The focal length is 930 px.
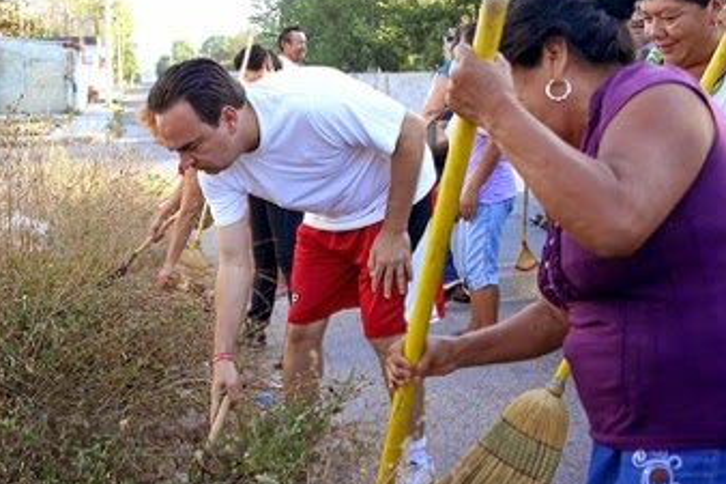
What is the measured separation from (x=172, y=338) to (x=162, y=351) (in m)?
0.11

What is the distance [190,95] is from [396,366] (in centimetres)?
120

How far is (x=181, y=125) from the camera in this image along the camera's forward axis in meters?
2.87

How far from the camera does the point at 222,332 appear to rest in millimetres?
3115

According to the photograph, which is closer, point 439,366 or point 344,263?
point 439,366

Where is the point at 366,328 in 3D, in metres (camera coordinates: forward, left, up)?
(3.41, -0.01, -0.32)

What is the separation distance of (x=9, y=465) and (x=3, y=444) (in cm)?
9

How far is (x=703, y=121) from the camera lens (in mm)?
1544

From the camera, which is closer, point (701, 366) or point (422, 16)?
point (701, 366)

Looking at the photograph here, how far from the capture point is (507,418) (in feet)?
8.83

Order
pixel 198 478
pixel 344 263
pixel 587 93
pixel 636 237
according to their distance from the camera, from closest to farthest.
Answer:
pixel 636 237 → pixel 587 93 → pixel 198 478 → pixel 344 263

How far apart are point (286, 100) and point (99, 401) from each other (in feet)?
4.41

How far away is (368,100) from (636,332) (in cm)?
183

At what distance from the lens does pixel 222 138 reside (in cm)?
296

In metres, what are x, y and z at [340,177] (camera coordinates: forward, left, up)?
(3.30, 0.08, 0.23)

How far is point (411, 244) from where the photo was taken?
11.1 feet

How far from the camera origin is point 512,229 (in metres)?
10.3

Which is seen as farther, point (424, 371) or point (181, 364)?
point (181, 364)

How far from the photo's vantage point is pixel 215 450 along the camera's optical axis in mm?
2872

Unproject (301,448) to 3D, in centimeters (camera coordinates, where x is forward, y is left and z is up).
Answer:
(280, 19, -63)

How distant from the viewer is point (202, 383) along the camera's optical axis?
3907mm

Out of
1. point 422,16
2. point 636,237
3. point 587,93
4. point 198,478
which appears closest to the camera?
point 636,237

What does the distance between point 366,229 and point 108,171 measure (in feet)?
15.0
